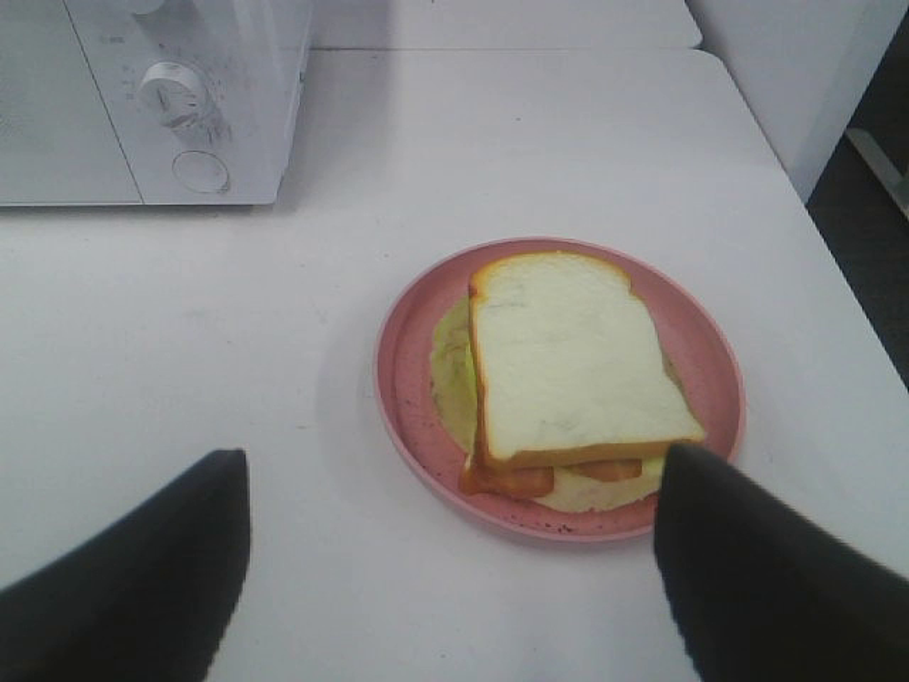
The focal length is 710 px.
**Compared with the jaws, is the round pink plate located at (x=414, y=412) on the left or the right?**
left

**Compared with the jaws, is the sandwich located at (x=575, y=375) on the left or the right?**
right

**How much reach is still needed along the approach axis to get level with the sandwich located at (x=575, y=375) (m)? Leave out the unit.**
0.236

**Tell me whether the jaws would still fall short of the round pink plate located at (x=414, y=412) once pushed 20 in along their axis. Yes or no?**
no

